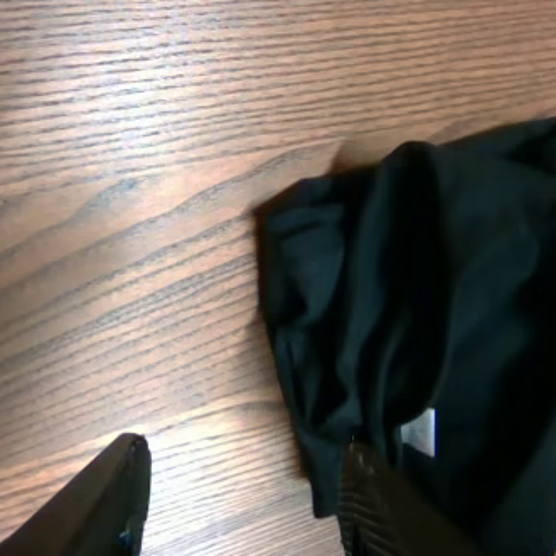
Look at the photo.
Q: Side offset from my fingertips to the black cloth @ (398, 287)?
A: About 7.1 centimetres right, I think.
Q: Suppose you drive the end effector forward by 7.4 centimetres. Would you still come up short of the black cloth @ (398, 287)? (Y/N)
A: Y.
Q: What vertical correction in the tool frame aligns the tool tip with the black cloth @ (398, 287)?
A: You'd move 4.9 centimetres down.
